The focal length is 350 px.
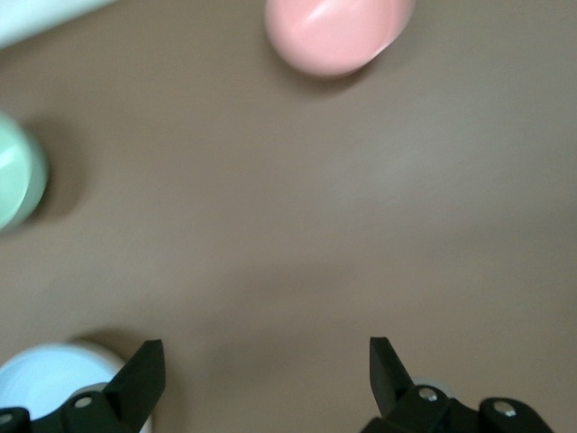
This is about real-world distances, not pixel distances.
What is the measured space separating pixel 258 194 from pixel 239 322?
152 mm

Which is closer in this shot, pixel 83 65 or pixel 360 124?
pixel 360 124

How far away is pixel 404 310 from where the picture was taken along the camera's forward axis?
38.8 cm

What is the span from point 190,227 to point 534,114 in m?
0.412

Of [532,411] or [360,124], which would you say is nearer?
[532,411]

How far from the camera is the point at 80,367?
15.21 inches

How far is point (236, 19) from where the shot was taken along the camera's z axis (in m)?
0.417

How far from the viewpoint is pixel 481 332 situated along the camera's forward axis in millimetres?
379

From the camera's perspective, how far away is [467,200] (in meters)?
0.386

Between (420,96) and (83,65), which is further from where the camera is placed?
(83,65)

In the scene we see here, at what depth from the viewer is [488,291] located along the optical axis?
38.0 cm

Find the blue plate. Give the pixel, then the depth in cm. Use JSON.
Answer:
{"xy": [46, 380], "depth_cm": 39.1}

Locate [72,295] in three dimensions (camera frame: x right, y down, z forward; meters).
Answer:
(-0.270, 0.096, 0.428)

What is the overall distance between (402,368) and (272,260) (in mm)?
293

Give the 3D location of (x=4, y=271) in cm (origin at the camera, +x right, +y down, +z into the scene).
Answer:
(-36.0, 6.8, 43.6)

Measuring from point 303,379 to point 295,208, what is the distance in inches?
7.71

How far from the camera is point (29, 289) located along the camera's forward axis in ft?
1.419

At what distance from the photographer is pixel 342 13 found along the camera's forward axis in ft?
1.297
